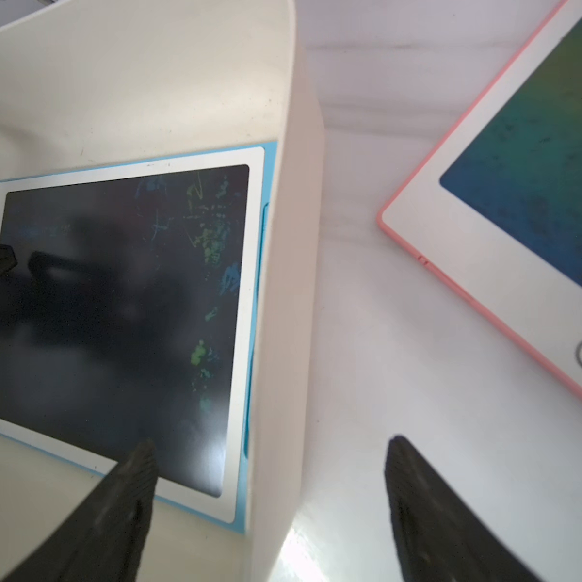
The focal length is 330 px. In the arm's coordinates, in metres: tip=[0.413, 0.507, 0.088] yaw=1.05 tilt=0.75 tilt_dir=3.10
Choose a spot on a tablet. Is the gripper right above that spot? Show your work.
Tablet: pixel (108, 336)
Spot straight below the gripper: (326, 418)
Gap right in the image: about -0.134 m
Gap up in the image: about 0.037 m
Image right, in the arm's axes = (cos(yaw), sin(yaw)) = (cos(1.05), sin(1.05)) = (0.498, 0.867)
Image up, in the arm's axes = (-sin(yaw), cos(yaw)) = (-0.867, 0.498)
Move = gap right * image right + gap up * image up = -0.134 * (0.498, 0.867) + 0.037 * (-0.867, 0.498) = (-0.099, -0.098) m
Goal = tip + move = (0.413, 0.507) + (-0.099, -0.098) = (0.314, 0.409) m
Length of the move = sqrt((-0.099)^2 + (-0.098)^2) = 0.139 m
Lined up (within 0.02 m)? 0.139 >= 0.02, so no
